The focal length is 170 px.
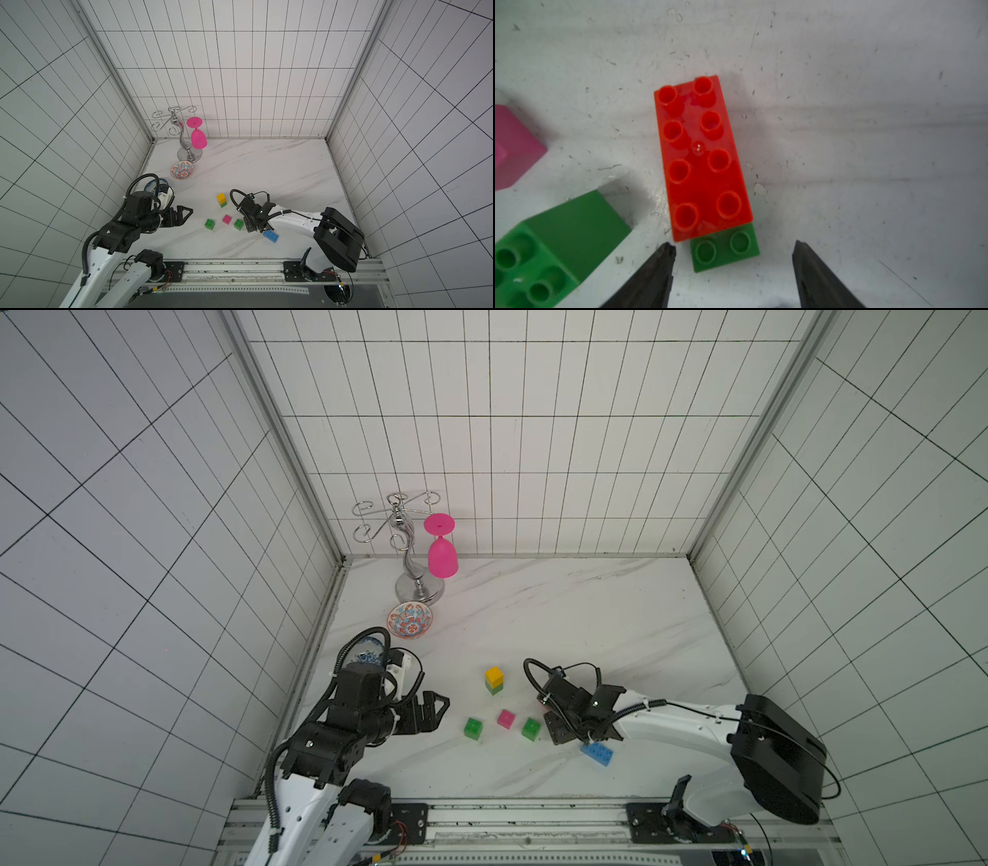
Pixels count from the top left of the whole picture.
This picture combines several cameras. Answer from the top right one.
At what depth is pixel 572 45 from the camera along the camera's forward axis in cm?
9.4

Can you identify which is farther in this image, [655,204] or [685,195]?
[655,204]

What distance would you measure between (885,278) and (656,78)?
7.56 inches

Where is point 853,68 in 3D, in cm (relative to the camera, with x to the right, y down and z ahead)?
(7.1, -4.8, 10.4)

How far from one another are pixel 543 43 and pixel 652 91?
6.2 cm

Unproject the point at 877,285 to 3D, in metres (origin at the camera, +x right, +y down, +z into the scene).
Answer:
(0.098, 0.085, 0.118)

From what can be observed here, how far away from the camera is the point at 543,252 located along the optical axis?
0.214ft

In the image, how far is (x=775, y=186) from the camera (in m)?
0.108

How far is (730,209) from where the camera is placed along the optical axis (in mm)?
68

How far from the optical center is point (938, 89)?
108mm

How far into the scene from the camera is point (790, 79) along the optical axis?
102 millimetres

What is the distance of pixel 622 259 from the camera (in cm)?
10.6

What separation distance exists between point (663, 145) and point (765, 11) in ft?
0.294

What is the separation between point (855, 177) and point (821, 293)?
2.78 inches

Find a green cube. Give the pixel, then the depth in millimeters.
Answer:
(725, 252), 80 millimeters

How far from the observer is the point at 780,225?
11.0 centimetres

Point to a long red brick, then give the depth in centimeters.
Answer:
(702, 157), 7.4 centimeters

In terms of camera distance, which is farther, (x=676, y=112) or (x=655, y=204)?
(x=655, y=204)
